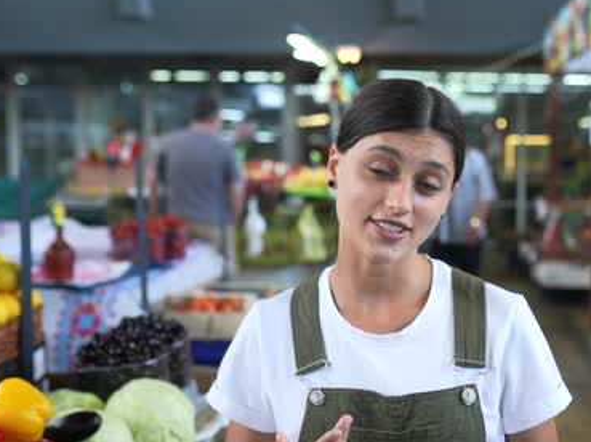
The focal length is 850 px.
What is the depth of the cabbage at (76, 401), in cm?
259.6
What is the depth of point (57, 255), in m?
3.543
